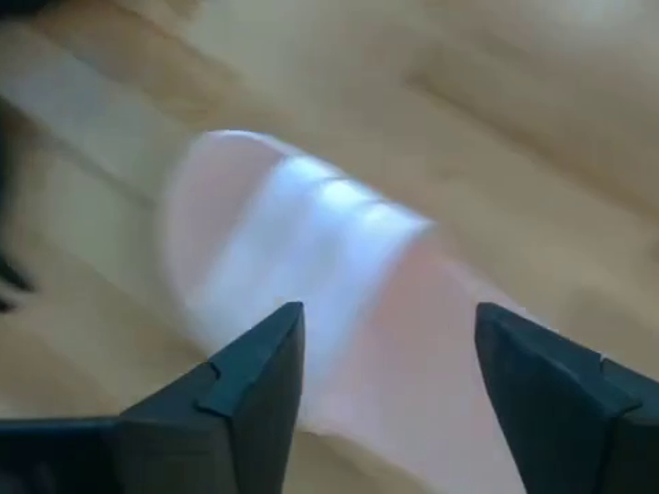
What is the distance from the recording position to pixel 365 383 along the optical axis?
0.22 m

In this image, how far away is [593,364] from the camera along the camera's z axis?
0.227ft

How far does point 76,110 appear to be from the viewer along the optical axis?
0.27 metres

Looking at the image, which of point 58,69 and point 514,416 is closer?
point 514,416

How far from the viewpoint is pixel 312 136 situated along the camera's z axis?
246 mm

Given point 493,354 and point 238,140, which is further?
point 238,140

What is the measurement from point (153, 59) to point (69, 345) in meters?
0.17

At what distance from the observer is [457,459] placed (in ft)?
0.68

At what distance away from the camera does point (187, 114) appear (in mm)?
256

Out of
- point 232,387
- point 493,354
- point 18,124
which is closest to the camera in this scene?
point 232,387

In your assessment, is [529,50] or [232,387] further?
[529,50]

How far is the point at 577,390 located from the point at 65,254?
25.9 centimetres

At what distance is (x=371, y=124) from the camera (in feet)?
0.80

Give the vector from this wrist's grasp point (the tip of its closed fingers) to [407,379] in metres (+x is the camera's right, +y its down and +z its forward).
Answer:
(0.020, 0.047, 0.109)

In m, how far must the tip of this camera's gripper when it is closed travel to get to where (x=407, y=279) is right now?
0.12

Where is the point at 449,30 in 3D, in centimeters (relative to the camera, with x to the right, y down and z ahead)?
(6.8, -12.2, 24.7)

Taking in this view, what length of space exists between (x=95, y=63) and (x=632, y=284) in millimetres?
319

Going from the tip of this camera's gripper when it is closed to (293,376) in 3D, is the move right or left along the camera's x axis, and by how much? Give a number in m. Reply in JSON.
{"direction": "left", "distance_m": 0.025}

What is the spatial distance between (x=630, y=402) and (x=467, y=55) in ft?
0.75

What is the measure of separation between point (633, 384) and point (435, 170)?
0.18 meters

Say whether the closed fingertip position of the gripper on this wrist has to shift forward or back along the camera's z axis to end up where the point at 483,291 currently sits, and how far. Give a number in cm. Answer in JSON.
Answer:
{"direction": "forward", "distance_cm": 11.3}

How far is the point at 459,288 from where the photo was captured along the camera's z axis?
0.22 m

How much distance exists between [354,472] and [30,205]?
0.23 m

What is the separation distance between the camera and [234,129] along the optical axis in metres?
0.25

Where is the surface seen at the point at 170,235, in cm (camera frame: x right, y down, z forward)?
(-7.9, -0.6, 23.0)

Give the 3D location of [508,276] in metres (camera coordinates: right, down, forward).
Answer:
(0.091, 0.015, 0.221)

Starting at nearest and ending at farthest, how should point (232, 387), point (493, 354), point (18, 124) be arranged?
point (232, 387) < point (493, 354) < point (18, 124)
